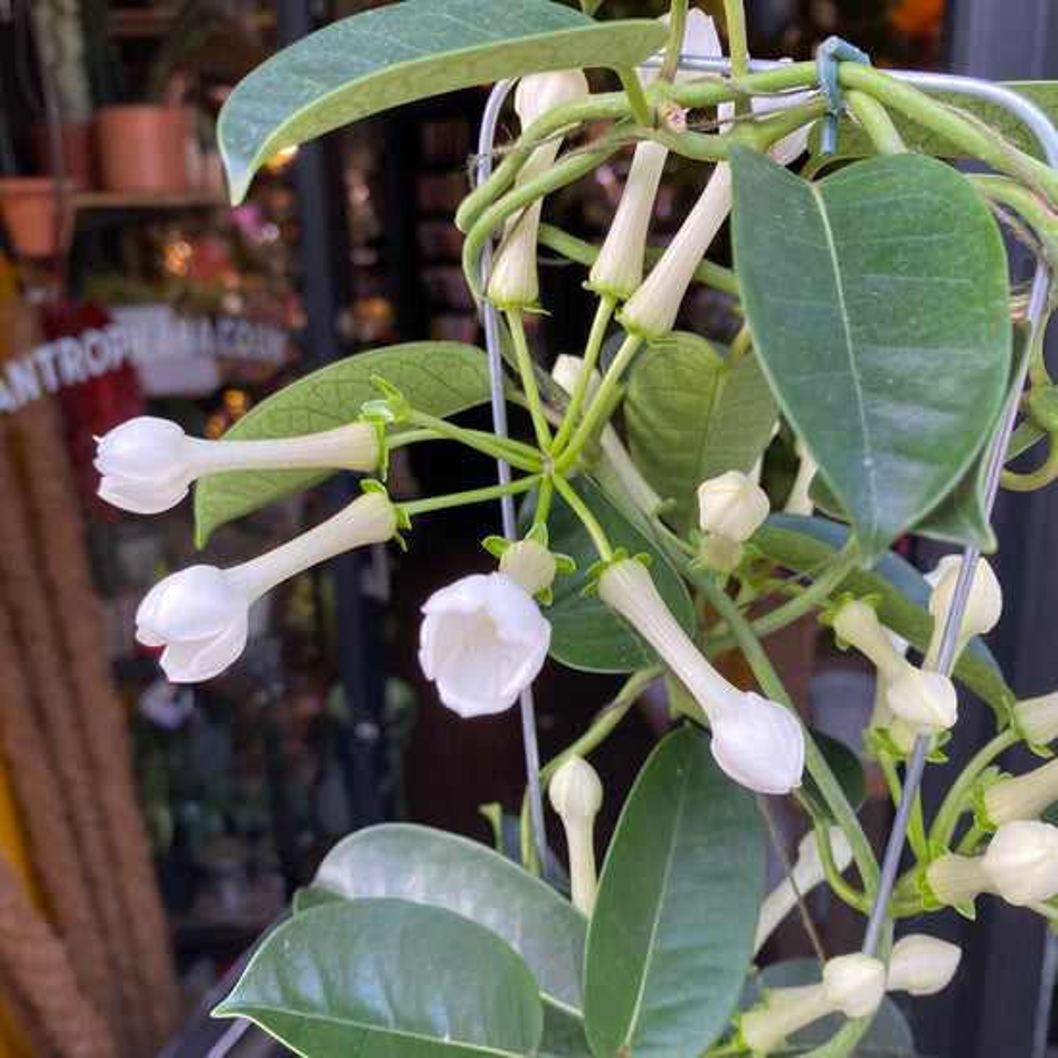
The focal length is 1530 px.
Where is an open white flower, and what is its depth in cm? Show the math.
Location: (181, 458)
Opposite edges: (97, 466), (377, 443)
Size in the image = √((377 - 97)² + (466 - 443)²) = 281 px
Physical size ≈ 5.3 cm
Distance = focal length · physical size / size in the image = 1530 · 5.3 / 281 = 28.9 cm
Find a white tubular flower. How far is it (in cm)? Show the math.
Location: (645, 181)
Opposite edges: (606, 293), (703, 12)
Size in the image = √((703 - 606)² + (293 - 12)²) = 297 px
Physical size ≈ 5.8 cm
Distance = focal length · physical size / size in the image = 1530 · 5.8 / 297 = 29.9 cm
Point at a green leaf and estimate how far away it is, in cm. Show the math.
Location: (878, 326)
Opposite edges: (839, 172), (924, 514)
Size in the image = √((924 - 839)² + (514 - 172)²) = 352 px
Physical size ≈ 5.3 cm
Distance = focal length · physical size / size in the image = 1530 · 5.3 / 352 = 23.0 cm
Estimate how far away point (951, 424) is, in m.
0.223
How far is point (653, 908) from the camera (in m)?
0.332
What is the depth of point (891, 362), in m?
0.229
